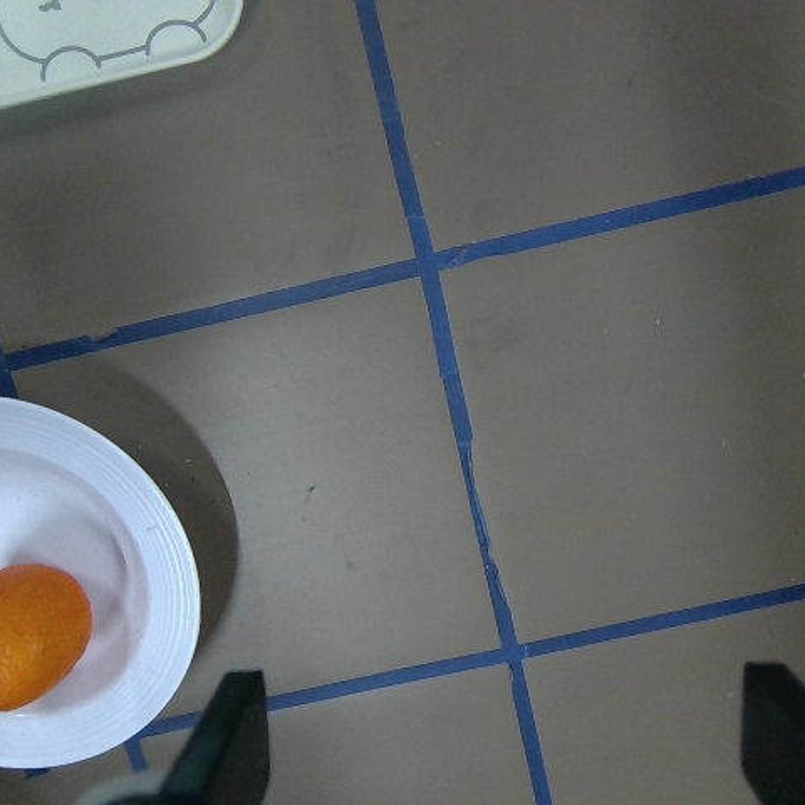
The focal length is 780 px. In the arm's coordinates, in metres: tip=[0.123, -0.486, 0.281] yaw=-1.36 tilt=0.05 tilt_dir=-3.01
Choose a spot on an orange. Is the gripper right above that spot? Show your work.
Orange: at (14, 633)
Spot straight below the gripper: (465, 424)
Gap right in the image ≈ -0.233 m
Gap up in the image ≈ -0.091 m
Image right, in the arm's axes = (cos(yaw), sin(yaw)) = (cos(-1.36), sin(-1.36)) = (0.209, -0.978)
Image up, in the arm's axes = (-sin(yaw), cos(yaw)) = (0.978, 0.209)
Move = gap right × image right + gap up × image up = -0.233 × (0.209, -0.978) + (-0.091) × (0.978, 0.209) = (-0.138, 0.209) m
Goal = tip + move = (0.123, -0.486) + (-0.138, 0.209) = (-0.015, -0.277) m
Length of the move = √((-0.138)² + 0.209²) = 0.250 m
Lined up (within 0.02 m)? 0.250 ≥ 0.02, so no
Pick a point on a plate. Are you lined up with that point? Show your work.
Plate: at (10, 482)
Spot straight below the gripper: (465, 424)
Gap right in the image ≈ -0.257 m
Gap up in the image ≈ -0.026 m
Image right, in the arm's axes = (cos(yaw), sin(yaw)) = (cos(-1.36), sin(-1.36)) = (0.209, -0.978)
Image up, in the arm's axes = (-sin(yaw), cos(yaw)) = (0.978, 0.209)
Move = gap right × image right + gap up × image up = -0.257 × (0.209, -0.978) + (-0.026) × (0.978, 0.209) = (-0.079, 0.246) m
Goal = tip + move = (0.123, -0.486) + (-0.079, 0.246) = (0.044, -0.240) m
Length of the move = √((-0.079)² + 0.246²) = 0.258 m
Lined up (within 0.02 m)? 0.258 ≥ 0.02, so no
